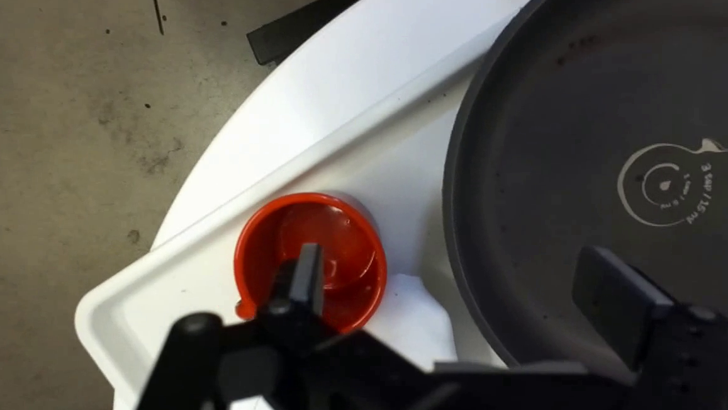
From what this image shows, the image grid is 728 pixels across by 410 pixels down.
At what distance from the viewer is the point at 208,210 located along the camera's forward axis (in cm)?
36.4

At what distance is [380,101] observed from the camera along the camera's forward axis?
0.320 metres

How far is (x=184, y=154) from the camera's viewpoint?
44.33 inches

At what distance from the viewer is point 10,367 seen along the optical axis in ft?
4.204

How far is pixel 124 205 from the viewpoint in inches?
45.89

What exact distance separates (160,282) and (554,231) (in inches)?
12.01

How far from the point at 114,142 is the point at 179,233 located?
3.112ft

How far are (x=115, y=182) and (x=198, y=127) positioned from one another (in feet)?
0.871

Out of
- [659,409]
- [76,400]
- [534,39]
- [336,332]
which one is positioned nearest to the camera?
[659,409]

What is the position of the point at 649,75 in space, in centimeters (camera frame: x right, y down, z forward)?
(18.6, -8.4, 30.3)

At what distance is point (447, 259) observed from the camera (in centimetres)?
34.8

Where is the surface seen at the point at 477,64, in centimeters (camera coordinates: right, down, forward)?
(7.8, -9.6, 31.8)

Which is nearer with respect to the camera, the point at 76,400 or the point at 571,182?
the point at 571,182

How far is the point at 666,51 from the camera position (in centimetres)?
29.9

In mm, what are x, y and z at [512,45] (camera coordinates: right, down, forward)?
(90, -97, 284)

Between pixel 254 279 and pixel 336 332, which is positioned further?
pixel 254 279

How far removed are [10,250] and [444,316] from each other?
1321 mm

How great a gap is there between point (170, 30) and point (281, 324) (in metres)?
1.149

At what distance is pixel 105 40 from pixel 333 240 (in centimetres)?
104.4

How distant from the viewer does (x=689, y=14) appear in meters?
0.294

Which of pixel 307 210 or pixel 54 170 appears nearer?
pixel 307 210

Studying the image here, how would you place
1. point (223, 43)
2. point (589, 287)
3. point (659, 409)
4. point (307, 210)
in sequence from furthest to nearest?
point (223, 43)
point (307, 210)
point (589, 287)
point (659, 409)

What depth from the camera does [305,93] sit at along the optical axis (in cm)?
34.4
